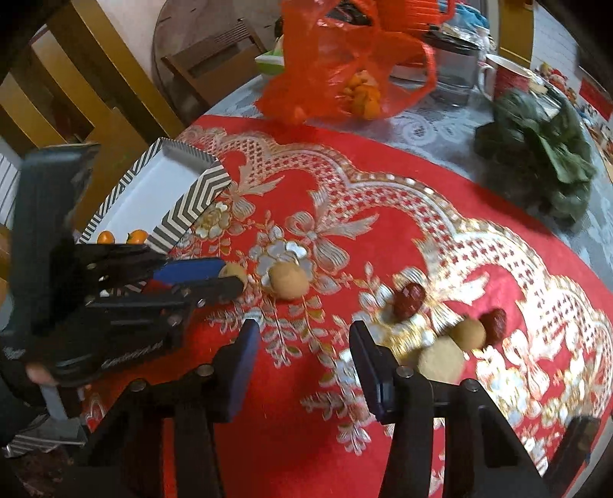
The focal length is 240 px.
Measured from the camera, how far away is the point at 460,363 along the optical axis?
11.1cm

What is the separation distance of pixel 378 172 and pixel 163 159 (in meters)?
0.360

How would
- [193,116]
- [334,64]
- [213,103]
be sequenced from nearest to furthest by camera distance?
[334,64], [213,103], [193,116]

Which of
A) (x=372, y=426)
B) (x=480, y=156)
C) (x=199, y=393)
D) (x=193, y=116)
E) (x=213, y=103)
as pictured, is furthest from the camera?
(x=193, y=116)

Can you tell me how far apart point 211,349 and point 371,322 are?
0.424 feet

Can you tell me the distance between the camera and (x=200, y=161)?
0.264m

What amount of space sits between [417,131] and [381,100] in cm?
5.9

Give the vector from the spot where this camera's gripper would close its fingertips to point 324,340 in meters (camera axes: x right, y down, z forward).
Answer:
(0.015, 0.018, 0.030)

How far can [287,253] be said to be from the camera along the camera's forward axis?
0.640 ft

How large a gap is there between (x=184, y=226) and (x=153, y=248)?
0.042 m

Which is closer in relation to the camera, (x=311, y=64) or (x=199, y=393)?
(x=199, y=393)

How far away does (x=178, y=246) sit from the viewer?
0.770 feet

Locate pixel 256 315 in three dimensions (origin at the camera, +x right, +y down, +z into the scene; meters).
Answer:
(-0.036, 0.041, 0.180)

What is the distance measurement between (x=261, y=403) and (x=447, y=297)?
0.157 meters

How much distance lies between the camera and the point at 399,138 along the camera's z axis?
0.230 metres

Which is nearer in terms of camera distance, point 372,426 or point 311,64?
point 372,426

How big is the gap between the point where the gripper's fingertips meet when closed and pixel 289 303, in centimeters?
4.9

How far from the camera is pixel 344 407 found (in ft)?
0.446

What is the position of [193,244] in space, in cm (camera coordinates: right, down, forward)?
(-11.5, -2.0, 22.9)

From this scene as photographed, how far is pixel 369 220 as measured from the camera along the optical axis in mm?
188

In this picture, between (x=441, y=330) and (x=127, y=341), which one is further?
(x=441, y=330)

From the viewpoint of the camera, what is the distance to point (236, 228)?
221mm

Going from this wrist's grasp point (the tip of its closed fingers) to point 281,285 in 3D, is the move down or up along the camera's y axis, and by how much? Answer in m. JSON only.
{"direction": "up", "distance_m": 0.021}

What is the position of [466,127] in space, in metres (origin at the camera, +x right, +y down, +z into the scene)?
(0.219, -0.181, 0.216)

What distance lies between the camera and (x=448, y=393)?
0.207 feet

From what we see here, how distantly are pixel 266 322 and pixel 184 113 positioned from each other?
0.908m

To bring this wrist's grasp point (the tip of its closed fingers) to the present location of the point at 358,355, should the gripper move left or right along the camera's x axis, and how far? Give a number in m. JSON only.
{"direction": "right", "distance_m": 0.024}
